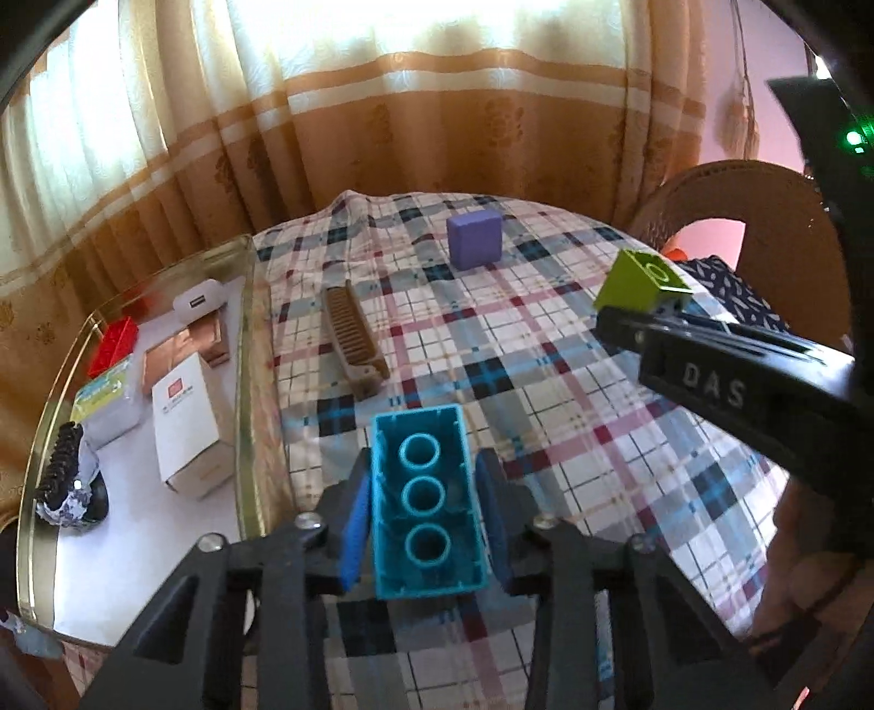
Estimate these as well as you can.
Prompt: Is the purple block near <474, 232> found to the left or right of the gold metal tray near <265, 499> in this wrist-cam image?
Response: right

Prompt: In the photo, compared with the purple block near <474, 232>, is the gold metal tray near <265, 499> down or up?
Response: down

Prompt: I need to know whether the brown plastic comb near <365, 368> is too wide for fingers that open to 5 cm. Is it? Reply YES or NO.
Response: NO

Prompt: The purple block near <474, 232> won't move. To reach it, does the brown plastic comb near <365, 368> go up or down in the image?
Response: up

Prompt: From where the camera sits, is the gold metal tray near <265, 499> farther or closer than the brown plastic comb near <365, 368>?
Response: closer

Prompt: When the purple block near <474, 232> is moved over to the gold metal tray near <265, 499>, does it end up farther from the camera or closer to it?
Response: closer

